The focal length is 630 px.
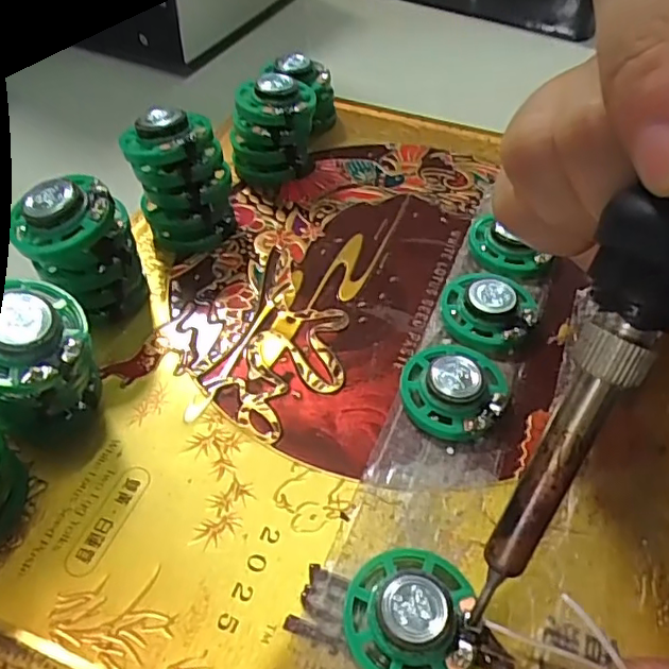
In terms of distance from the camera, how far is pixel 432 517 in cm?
14.7

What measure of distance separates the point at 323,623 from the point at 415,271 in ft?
0.363

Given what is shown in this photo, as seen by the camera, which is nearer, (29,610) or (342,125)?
(29,610)

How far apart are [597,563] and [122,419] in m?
0.120

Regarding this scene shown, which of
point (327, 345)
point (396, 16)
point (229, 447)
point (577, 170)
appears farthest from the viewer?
point (396, 16)

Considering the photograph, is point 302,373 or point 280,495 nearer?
point 280,495

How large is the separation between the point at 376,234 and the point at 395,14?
0.775 ft

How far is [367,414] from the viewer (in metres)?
0.165

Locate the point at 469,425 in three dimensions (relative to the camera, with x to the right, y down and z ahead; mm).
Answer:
(34, 23, 159)

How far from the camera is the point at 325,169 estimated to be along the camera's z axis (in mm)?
239

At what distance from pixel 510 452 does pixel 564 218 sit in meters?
0.061

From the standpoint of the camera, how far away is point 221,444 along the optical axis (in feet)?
0.524

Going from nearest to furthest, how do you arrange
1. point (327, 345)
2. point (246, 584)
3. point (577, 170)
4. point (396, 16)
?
1. point (577, 170)
2. point (246, 584)
3. point (327, 345)
4. point (396, 16)

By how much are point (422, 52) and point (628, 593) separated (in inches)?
13.92

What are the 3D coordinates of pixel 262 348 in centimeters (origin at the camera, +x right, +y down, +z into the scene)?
(-2.1, 0.4, 18.0)

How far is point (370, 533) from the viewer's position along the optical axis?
5.70 inches

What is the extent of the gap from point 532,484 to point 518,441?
0.151 ft

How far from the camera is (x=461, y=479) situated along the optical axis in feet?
0.504

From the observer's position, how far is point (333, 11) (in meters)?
0.394

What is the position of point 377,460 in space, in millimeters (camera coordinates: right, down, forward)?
(11, 31, 157)

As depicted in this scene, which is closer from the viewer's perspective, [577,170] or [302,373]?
[577,170]

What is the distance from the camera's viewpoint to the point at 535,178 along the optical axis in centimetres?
12.6

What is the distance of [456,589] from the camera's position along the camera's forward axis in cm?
13.0
